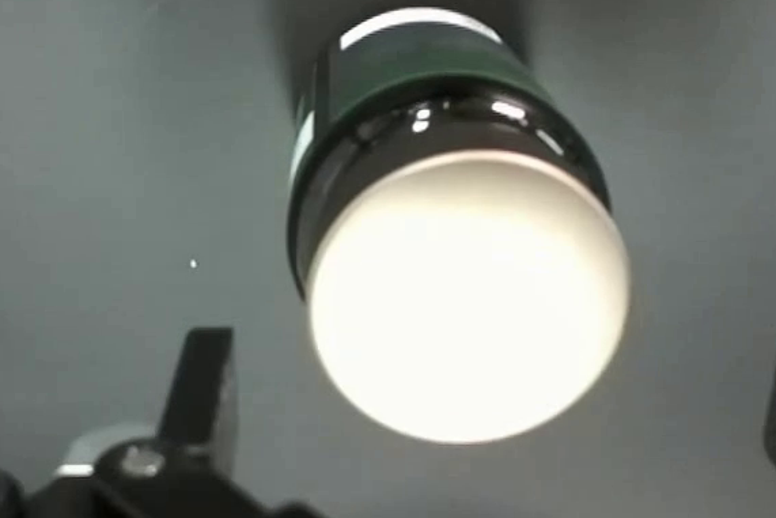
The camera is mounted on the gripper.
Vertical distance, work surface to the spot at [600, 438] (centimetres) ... 0.0
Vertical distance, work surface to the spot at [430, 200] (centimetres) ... 11.6
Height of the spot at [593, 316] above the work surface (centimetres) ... 11.8
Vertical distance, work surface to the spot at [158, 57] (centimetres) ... 0.0
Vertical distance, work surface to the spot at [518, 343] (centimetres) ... 11.8
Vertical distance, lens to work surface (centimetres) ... 26.4
